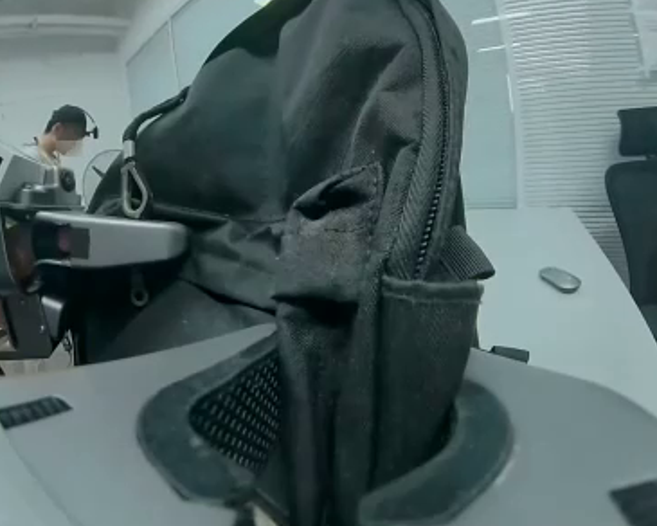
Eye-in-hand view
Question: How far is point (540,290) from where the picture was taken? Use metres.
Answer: Roughly 0.523m

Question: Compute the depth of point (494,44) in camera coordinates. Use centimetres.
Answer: Roughly 69.9cm

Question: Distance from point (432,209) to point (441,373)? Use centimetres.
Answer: Roughly 4.6cm

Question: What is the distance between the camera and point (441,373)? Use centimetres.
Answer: Roughly 7.3cm

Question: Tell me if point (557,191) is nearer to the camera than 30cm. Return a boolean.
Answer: False

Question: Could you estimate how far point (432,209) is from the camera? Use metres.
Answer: Roughly 0.076m

